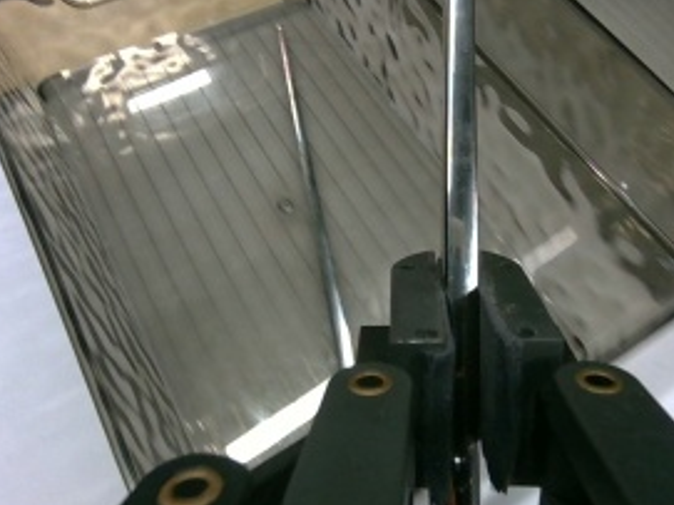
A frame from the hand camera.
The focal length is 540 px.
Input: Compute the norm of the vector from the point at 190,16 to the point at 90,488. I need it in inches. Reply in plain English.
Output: Measured point to point, the point at 190,16 and the point at 90,488 are 9.1 inches apart.
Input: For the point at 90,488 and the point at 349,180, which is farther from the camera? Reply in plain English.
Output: Measured from the camera, the farther of the point at 90,488 and the point at 349,180 is the point at 349,180.
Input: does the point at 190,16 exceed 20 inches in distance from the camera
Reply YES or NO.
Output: NO
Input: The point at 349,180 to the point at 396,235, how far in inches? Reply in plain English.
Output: The point at 396,235 lies at a distance from the point at 349,180 of about 1.4 inches.
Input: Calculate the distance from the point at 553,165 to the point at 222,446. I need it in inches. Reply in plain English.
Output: Straight-line distance, the point at 553,165 to the point at 222,446: 6.0 inches.
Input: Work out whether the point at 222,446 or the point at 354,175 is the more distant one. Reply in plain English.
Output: In terms of distance to the camera, between the point at 222,446 and the point at 354,175 the larger belongs to the point at 354,175.
